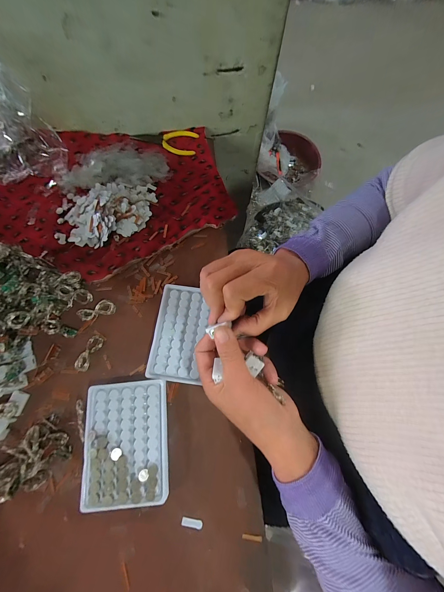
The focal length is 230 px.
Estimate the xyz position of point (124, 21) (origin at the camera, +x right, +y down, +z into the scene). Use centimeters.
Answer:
(-12.7, -36.0, 30.8)

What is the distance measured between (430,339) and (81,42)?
530mm

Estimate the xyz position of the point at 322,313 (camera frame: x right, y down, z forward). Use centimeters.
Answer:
(12.3, 2.1, 28.5)

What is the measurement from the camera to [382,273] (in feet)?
0.734

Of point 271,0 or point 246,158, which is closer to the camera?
point 271,0

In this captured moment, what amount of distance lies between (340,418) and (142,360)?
246 mm

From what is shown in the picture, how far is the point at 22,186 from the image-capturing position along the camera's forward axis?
0.392 meters

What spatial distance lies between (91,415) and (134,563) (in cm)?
16.1

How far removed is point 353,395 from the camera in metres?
0.216

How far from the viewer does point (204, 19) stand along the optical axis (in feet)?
1.006

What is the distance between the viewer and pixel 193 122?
433mm

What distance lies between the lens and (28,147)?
0.379 meters

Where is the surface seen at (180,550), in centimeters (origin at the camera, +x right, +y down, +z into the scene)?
(-4.6, 28.3, 26.1)

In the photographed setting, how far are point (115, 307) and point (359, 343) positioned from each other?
12.17 inches

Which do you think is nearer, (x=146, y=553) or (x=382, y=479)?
(x=382, y=479)

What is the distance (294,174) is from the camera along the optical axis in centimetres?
136.5

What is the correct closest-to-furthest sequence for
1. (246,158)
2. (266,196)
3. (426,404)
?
(426,404) → (246,158) → (266,196)

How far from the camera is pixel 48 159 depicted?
39.4cm

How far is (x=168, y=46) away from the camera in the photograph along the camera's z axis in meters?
0.332

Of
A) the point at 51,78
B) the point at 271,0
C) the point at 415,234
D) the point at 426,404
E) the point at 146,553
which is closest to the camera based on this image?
the point at 426,404

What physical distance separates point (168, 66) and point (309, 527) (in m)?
0.592

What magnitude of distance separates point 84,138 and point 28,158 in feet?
0.328

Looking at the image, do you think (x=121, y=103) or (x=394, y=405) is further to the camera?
(x=121, y=103)
